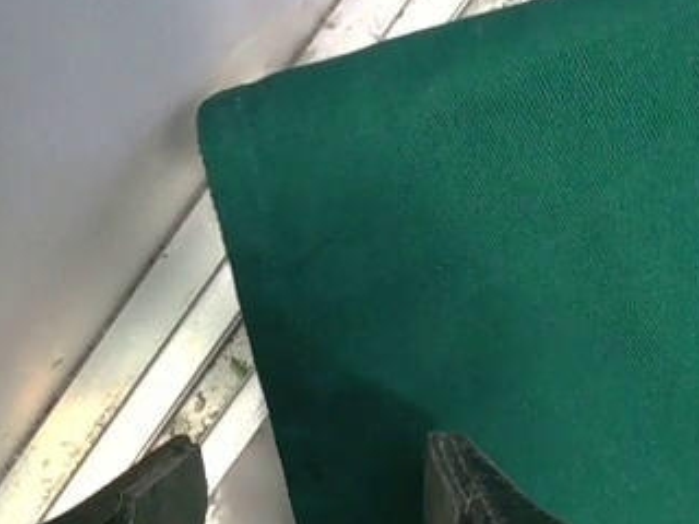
[INFO] gap fingertips the dark green cloth at column 682, row 232: 7.6 cm
